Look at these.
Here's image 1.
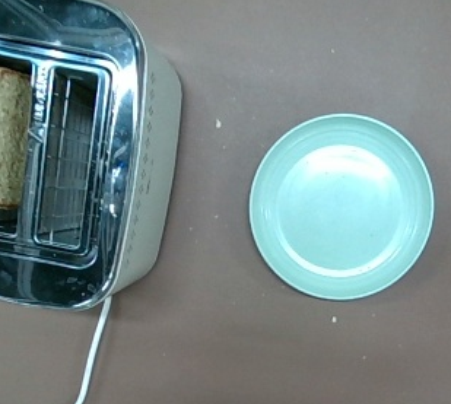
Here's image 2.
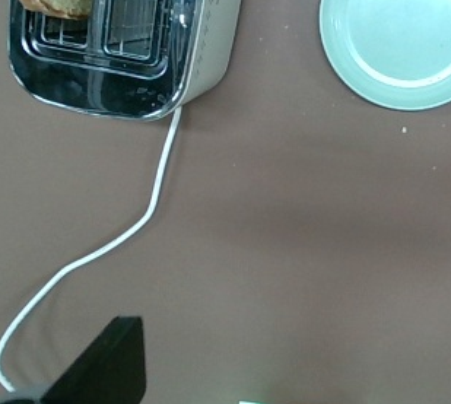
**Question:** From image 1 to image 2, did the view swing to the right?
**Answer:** no

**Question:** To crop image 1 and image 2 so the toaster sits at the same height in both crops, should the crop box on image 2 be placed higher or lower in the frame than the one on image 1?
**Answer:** higher

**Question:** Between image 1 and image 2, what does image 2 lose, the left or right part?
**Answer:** right

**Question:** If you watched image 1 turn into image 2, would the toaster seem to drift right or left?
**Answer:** right

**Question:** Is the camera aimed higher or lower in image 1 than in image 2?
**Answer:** higher

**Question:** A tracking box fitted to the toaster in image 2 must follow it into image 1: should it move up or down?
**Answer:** down

